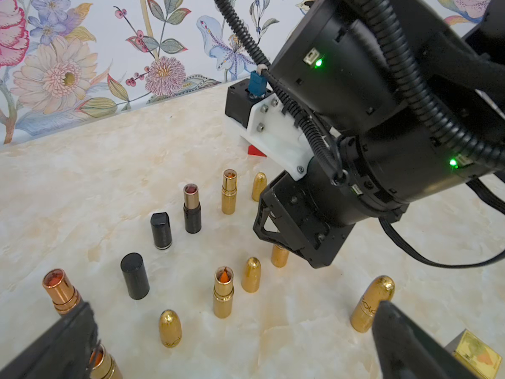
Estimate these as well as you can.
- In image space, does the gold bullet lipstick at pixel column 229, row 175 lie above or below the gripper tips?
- Above.
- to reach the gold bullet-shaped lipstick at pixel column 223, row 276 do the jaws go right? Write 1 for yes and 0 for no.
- 0
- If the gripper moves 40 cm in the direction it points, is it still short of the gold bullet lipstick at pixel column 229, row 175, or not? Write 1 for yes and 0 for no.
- 0
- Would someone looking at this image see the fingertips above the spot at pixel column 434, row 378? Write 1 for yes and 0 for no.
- 1.
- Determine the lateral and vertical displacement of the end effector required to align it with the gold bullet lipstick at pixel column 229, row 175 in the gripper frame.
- Left: 8 mm, down: 89 mm.
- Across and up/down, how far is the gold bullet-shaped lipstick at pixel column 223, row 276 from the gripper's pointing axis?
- Left: 10 mm, down: 114 mm.
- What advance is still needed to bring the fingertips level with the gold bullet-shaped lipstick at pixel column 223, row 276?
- Approximately 119 mm.
